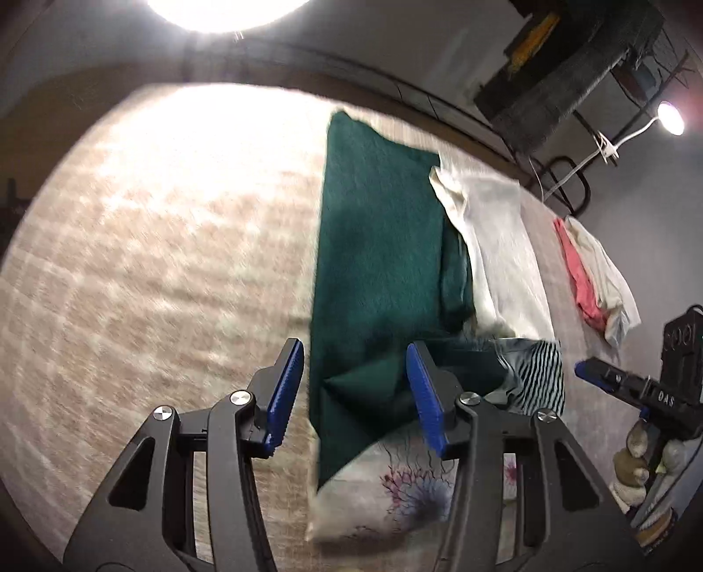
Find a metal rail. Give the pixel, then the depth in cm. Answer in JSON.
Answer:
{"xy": [396, 88], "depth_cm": 79.6}

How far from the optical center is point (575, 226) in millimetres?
390

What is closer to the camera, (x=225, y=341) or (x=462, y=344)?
(x=225, y=341)

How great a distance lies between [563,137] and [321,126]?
1.66 m

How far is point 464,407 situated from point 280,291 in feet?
0.48

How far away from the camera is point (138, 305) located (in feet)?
0.48

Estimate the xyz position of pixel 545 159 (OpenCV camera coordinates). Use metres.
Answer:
(1.022, -0.635, 1.049)

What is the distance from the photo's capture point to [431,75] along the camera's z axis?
1.00m

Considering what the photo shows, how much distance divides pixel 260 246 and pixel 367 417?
14.5cm

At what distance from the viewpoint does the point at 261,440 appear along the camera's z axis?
6.3cm

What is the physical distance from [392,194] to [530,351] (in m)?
0.21

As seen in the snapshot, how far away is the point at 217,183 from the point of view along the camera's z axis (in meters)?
0.21

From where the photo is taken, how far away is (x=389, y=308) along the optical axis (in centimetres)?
20.2

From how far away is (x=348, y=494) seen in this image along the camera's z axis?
0.13 meters

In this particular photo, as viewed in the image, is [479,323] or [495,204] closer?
[479,323]

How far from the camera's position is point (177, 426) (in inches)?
2.42

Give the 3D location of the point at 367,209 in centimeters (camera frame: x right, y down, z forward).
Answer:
(1.4, -6.5, 24.3)

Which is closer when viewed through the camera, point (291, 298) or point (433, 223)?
point (291, 298)
